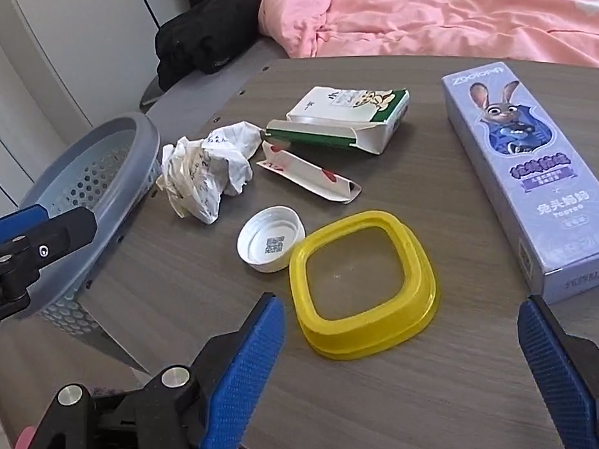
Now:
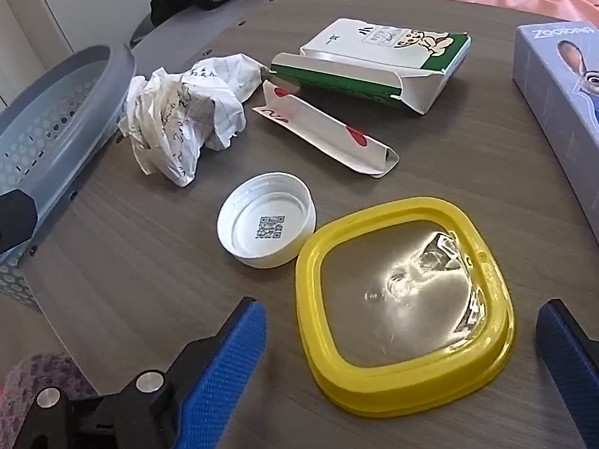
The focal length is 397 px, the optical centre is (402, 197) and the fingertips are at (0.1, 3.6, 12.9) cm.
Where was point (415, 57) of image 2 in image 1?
[367, 113]
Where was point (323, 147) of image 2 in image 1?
[308, 186]
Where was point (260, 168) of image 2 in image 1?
[264, 205]
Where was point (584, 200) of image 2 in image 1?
[492, 202]
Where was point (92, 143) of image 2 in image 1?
[133, 197]
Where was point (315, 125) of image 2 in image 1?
[301, 170]
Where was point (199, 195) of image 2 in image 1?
[222, 229]
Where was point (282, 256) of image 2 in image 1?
[282, 261]
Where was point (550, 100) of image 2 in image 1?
[465, 132]
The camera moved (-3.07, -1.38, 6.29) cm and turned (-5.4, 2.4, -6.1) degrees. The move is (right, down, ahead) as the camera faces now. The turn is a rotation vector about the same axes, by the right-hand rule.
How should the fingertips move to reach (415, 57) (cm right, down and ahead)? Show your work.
Match in image 1: (367, 113)
Lens distortion: small
Without the rotation = (367, 113) rotated by (5.4, -2.4, 6.1) degrees = (361, 68)
Disparity in x = 361 - 415 = -54 px
Pixels from centre = 361 - 402 = -41 px
Depth = (focal length × move right - pixels from centre × move ahead) / disparity = (397 × (-3.07) - (-41) × 6.29) / (-54) = (-1218.79 - (-257.89)) / (-54) = -960.9 / (-54) = 17.8 cm
Right of the camera ≈ 0.6 cm
Down from the camera ≈ -6.6 cm
From the fingertips = (right, down, depth) - fingertips = (0.6, -6.6, 17.8) - (0.1, 3.6, 12.9) = (0.5, -10.2, 4.9) cm
Would the fingertips close on that exact spot? no
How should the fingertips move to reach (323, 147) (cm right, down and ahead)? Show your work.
Match in image 1: (308, 186)
Lens distortion: small
Without the rotation = (308, 186) rotated by (5.4, -2.4, 6.1) degrees = (293, 137)
Disparity in x = 293 - 323 = -30 px
Pixels from centre = 293 - 402 = -109 px
Depth = (focal length × move right - pixels from centre × move ahead) / disparity = (397 × (-3.07) - (-109) × 6.29) / (-30) = (-1218.79 - (-685.61)) / (-30) = -533.18 / (-30) = 17.8 cm
Right of the camera = (x - centre x) × depth / focal length = (323 - 402) × 17.8 / 397 = -3.5 cm
Down from the camera = (y - centre y) × depth / focal length = (147 - 197) × 17.8 / 397 = -2.2 cm
From the fingertips = (right, down, depth) - fingertips = (-3.5, -2.2, 17.8) - (0.1, 3.6, 12.9) = (-3.6, -5.8, 4.9) cm
Would the fingertips close on that exact spot? no
